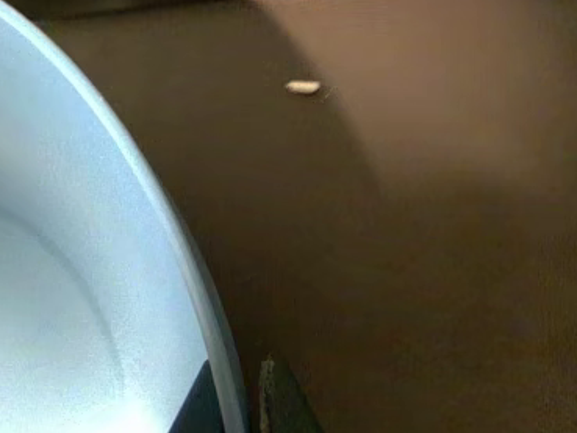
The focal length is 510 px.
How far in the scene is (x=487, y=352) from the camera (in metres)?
0.100

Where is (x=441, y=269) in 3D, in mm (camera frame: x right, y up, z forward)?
(30, -11, 105)

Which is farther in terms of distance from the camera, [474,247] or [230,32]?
[230,32]

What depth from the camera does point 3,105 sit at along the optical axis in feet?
0.373

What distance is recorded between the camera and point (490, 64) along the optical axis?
0.355 feet

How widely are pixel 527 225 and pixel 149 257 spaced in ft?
0.251

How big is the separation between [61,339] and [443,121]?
4.06 inches

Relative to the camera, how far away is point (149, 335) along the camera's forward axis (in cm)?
11.4

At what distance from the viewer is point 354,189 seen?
0.112 metres

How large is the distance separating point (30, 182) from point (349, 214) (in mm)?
79

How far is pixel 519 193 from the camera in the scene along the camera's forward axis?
0.103m

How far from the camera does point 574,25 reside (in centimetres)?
10.5

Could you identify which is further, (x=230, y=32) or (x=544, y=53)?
(x=230, y=32)

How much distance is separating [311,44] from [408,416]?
3.30 inches

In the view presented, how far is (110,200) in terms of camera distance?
0.111 meters

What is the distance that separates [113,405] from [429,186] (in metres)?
0.088

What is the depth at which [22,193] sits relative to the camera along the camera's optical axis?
0.405 feet

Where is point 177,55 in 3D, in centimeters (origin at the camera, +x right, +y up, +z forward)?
(-2.9, 4.2, 13.1)

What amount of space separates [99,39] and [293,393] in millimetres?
113

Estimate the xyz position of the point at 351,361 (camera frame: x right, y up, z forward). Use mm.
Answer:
(13, -30, 107)
